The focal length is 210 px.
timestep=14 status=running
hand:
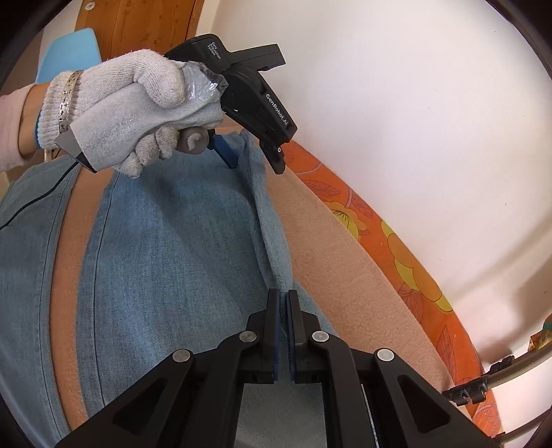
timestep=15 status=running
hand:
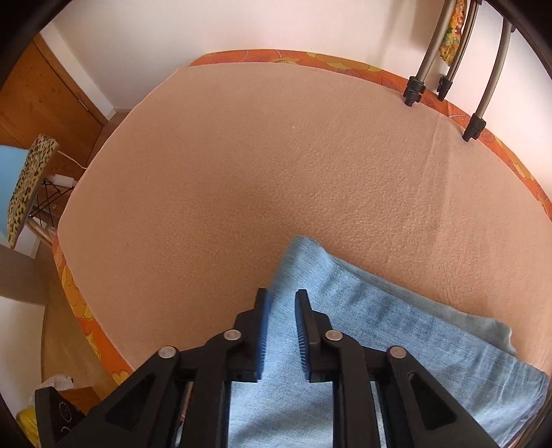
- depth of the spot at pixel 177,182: 0.245 m
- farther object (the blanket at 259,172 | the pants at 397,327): the blanket
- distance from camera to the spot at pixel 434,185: 0.197 m
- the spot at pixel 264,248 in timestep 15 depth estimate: 0.201 m
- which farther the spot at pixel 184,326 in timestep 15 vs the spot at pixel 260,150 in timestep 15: the spot at pixel 260,150 in timestep 15
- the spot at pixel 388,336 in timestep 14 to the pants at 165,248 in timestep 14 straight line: 0.202 m
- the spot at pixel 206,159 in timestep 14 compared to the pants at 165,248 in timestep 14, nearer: the pants at 165,248 in timestep 14
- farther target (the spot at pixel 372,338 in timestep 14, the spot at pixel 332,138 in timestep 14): the spot at pixel 332,138 in timestep 14
